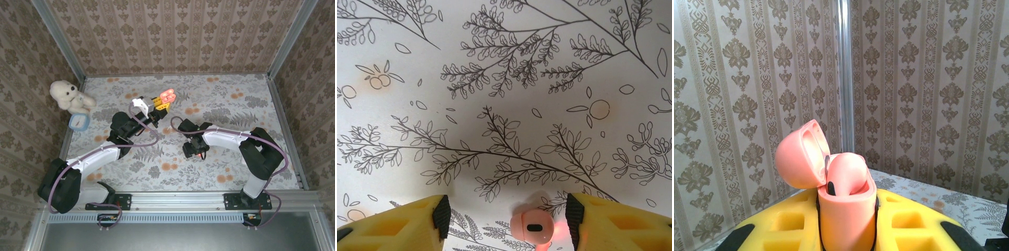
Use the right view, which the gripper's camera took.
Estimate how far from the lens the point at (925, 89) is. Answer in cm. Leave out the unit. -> 67.8
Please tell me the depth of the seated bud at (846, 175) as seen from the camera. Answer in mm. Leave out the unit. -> 73
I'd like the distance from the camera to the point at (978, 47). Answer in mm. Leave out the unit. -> 570
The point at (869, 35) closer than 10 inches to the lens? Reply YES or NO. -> NO.
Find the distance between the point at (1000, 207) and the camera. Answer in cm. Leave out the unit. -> 54.9
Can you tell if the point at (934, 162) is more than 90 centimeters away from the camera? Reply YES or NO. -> NO.
